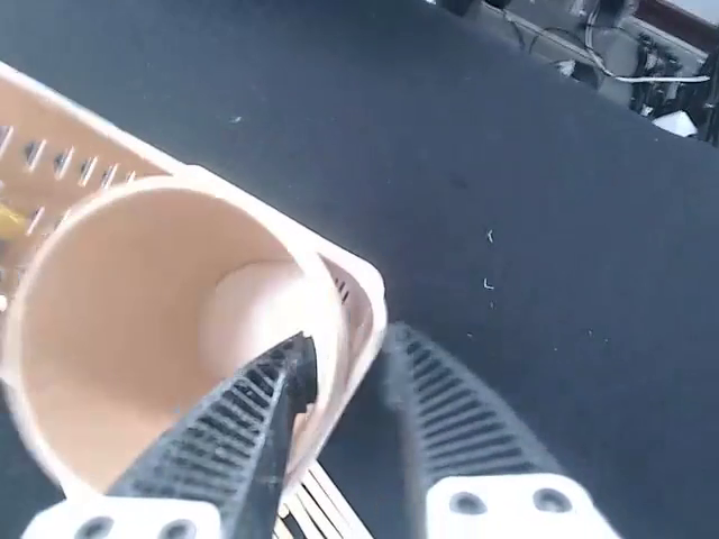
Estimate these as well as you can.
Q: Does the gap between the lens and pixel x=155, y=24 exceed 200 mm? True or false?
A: true
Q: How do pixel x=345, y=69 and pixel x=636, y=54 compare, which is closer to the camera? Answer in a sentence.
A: Pixel x=345, y=69 is nearer.
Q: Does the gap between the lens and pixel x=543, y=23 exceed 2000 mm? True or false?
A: false
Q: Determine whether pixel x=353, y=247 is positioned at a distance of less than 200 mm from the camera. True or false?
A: false
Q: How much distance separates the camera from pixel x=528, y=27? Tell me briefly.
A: About 1198 mm.
